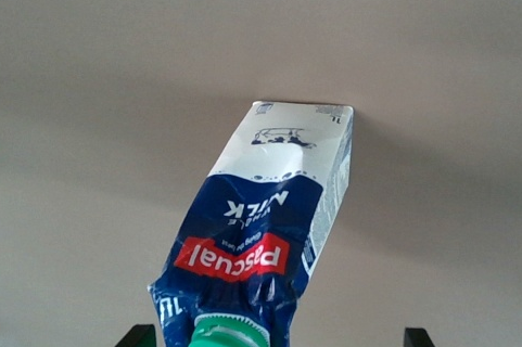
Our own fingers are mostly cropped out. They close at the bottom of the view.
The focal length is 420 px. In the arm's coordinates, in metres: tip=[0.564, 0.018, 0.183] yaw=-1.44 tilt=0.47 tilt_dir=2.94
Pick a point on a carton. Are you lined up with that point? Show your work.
Carton: pixel (255, 248)
Where the gripper would land: (284, 337)
Offset right in the picture ~ -0.016 m
Offset up in the picture ~ 0.020 m
Picture right, in the arm's axes = (cos(yaw), sin(yaw)) = (cos(-1.44), sin(-1.44)) = (0.130, -0.991)
Picture up, in the arm's axes = (-sin(yaw), cos(yaw)) = (0.991, 0.130)
Move = offset right * picture right + offset up * picture up = -0.016 * (0.130, -0.991) + 0.020 * (0.991, 0.130) = (0.018, 0.018) m
Goal = tip + move = (0.564, 0.018) + (0.018, 0.018) = (0.582, 0.036) m
Length of the move = sqrt(0.018**2 + 0.018**2) = 0.025 m
Lined up (within 0.02 m)? 0.025 >= 0.02, so no
